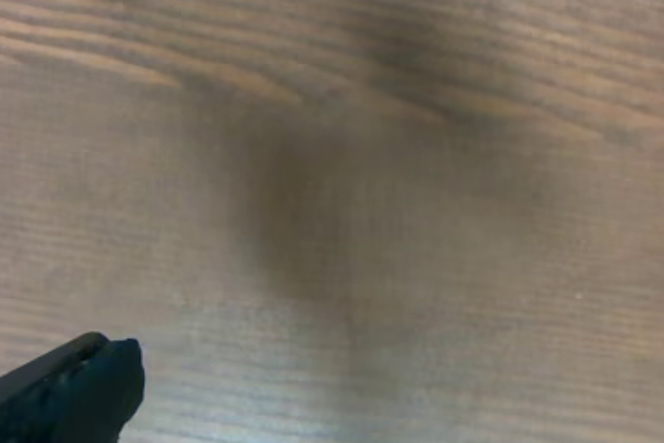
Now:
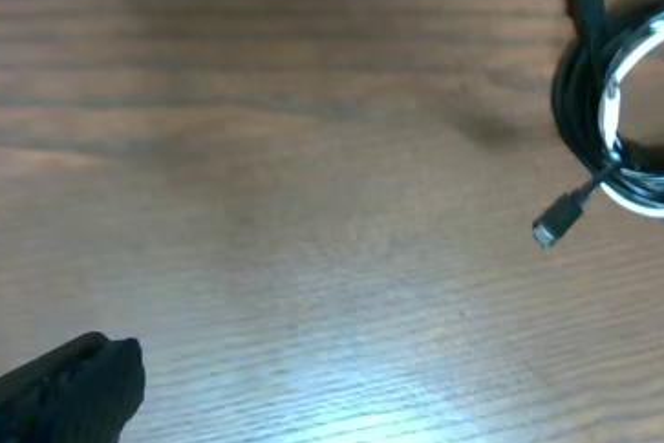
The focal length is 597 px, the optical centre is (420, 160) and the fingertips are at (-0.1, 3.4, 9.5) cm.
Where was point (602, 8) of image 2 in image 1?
out of view
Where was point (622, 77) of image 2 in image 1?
out of view
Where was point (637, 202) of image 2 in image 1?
out of view
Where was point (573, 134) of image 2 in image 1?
out of view
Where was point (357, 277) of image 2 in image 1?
[612, 265]
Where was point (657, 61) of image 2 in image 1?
out of view
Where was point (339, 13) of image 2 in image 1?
[632, 65]
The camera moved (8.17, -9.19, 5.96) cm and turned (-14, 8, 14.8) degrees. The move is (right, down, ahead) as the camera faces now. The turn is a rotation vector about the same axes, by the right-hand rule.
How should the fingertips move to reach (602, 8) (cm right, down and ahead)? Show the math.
Match in image 1: out of view, so can't triangulate
Estimated depth ~ 28.3 cm
Right of the camera = (x - centre x) * depth / focal length = (602 - 420) * 28.3 / 597 = 8.6 cm
Down from the camera = (y - centre y) * depth / focal length = (8 - 160) * 28.3 / 597 = -7.2 cm
From the fingertips = (right, down, depth) - fingertips = (8.6, -7.2, 28.3) - (-0.1, 3.4, 9.5) = (8.7, -10.6, 18.8) cm
If I closed now, would that point be between the fingertips? no
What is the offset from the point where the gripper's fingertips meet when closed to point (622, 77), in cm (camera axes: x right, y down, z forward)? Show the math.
Match in image 1: out of view, so can't triangulate
Estimated depth ~ 26.6 cm
Right of the camera = (x - centre x) * depth / focal length = (622 - 420) * 26.6 / 597 = 9.0 cm
Down from the camera = (y - centre y) * depth / focal length = (77 - 160) * 26.6 / 597 = -3.7 cm
From the fingertips = (right, down, depth) - fingertips = (9.0, -3.7, 26.6) - (-0.1, 3.4, 9.5) = (9.1, -7.1, 17.1) cm
If I closed now, would that point be between the fingertips? no
